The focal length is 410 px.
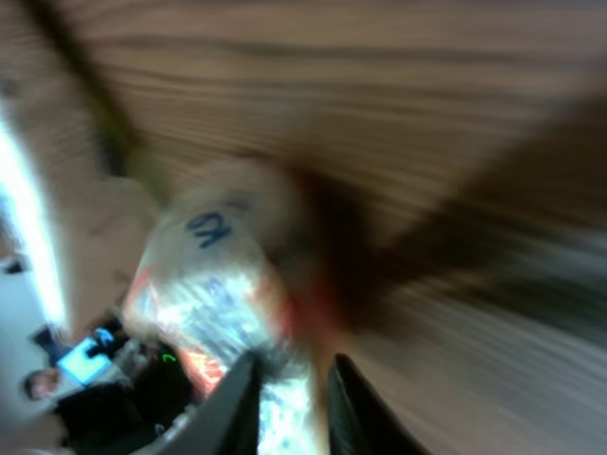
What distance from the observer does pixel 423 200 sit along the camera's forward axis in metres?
0.08

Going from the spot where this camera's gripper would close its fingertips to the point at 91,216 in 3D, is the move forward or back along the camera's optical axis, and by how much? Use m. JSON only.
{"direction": "forward", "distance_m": 0.063}

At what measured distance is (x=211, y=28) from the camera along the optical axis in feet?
0.30

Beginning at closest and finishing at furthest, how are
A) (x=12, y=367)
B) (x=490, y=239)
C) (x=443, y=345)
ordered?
(x=490, y=239), (x=443, y=345), (x=12, y=367)

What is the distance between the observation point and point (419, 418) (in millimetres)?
140

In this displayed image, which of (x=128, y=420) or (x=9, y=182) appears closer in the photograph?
(x=9, y=182)

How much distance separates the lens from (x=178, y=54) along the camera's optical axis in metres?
0.11

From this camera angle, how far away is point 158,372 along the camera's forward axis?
1.493ft

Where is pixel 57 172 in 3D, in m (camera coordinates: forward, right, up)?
(0.145, -0.089, 0.020)

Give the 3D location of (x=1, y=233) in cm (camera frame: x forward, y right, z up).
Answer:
(47.0, -35.6, -0.7)

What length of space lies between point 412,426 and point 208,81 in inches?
5.27

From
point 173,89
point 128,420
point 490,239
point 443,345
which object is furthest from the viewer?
point 128,420

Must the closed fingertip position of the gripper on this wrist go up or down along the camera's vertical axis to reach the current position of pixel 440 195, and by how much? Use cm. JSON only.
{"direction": "up", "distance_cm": 4.0}

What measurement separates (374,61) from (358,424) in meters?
0.06

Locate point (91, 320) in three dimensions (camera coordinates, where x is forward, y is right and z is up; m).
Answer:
(0.167, -0.088, -0.039)

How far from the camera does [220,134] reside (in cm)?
12.1

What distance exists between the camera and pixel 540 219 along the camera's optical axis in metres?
0.06

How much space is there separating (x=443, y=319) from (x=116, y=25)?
0.13 metres

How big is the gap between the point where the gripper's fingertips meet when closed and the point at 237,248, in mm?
35

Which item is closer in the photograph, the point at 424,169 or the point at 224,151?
the point at 424,169

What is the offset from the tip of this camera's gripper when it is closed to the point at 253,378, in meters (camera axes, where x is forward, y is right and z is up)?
(-0.014, -0.007, 0.005)

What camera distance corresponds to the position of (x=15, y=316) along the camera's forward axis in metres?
2.76

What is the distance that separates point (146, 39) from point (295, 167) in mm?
63

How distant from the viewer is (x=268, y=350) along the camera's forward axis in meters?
0.09

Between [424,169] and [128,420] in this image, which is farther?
[128,420]

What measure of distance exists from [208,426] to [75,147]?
5.00 inches

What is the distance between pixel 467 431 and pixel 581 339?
2.49 inches
